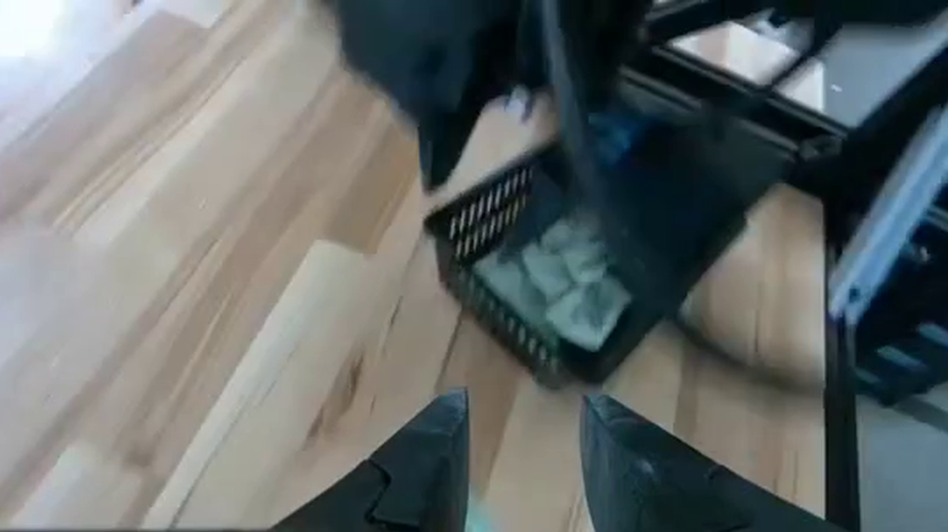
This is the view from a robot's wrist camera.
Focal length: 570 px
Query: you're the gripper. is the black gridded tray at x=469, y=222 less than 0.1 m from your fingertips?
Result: No.
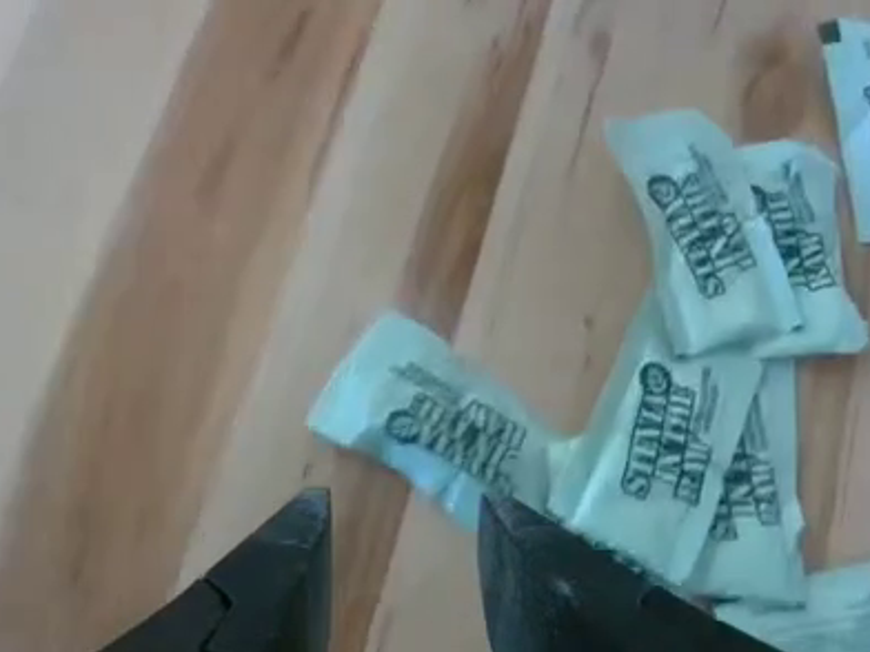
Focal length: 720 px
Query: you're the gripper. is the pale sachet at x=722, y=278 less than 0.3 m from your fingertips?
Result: Yes.
